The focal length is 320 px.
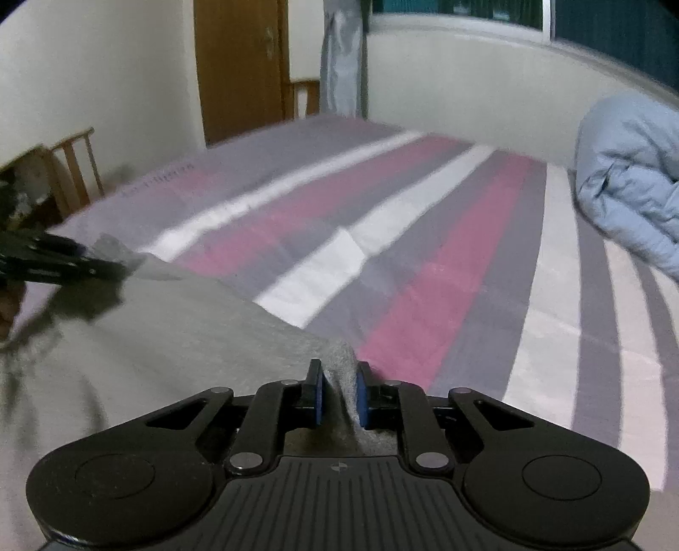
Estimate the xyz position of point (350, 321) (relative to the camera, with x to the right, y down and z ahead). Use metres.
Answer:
(0.007, 0.020, 0.225)

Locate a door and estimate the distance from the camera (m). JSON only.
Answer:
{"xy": [242, 63], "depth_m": 1.393}

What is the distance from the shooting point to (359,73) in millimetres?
1131

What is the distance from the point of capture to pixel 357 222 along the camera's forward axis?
343 mm

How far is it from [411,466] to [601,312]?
28.0 cm

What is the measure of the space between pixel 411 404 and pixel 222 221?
1.141 ft

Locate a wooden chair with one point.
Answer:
(77, 165)

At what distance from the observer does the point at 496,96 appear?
0.960 metres

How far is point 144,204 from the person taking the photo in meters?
0.429

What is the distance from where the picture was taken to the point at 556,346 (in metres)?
0.196

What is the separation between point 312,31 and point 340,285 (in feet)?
5.001

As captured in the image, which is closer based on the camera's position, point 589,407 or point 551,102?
point 589,407

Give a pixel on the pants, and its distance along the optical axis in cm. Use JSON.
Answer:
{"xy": [170, 339], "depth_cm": 18.2}

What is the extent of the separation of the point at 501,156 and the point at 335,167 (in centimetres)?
42.1

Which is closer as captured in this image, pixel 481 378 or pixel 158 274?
pixel 481 378

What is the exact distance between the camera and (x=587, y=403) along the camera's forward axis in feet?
0.509

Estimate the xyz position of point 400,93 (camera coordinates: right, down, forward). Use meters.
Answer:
(0.263, -0.871, 1.162)

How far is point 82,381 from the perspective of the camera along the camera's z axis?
0.479ft

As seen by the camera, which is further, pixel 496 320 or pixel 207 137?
pixel 207 137

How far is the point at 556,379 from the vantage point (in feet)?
0.570
